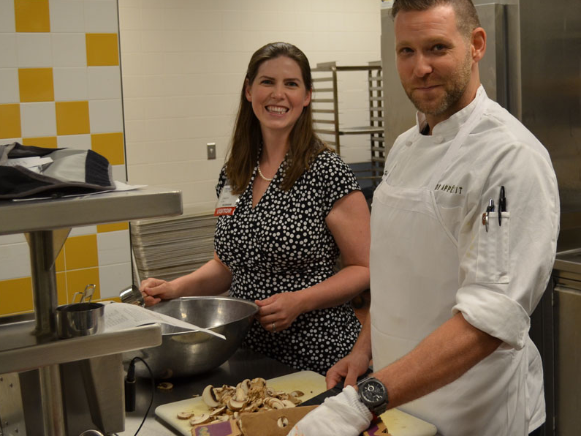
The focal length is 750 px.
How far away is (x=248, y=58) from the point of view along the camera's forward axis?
5.48 meters

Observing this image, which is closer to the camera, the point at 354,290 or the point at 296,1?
the point at 354,290

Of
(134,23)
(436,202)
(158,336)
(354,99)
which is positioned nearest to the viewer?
(158,336)

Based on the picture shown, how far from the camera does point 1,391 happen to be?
1.56m

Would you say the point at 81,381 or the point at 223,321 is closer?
the point at 81,381

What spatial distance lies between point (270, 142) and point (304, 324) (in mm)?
632

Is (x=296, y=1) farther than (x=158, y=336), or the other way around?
(x=296, y=1)

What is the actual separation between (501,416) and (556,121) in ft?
5.48

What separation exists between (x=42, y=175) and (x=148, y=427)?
755 millimetres

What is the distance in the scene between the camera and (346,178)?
7.74 feet

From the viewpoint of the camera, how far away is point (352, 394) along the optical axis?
1.34m

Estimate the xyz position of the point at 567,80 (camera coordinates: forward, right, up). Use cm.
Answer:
(307, 113, 56)

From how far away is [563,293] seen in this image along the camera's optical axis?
295 centimetres

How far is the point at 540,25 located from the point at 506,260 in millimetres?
1801

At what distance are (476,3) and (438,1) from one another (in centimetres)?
145

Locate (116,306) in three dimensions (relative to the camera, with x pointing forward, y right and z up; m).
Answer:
(1.41, -0.33, -0.17)

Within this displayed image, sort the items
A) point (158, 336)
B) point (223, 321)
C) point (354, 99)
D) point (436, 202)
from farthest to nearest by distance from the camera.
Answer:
point (354, 99)
point (223, 321)
point (436, 202)
point (158, 336)

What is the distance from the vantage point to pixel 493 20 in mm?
2899

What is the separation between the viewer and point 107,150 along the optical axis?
3383 millimetres

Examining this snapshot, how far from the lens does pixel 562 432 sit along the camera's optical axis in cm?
302

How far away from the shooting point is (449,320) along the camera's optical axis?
1.49 meters

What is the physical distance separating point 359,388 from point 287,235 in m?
0.97

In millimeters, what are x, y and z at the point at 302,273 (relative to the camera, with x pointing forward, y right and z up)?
(2346, 37, -175)
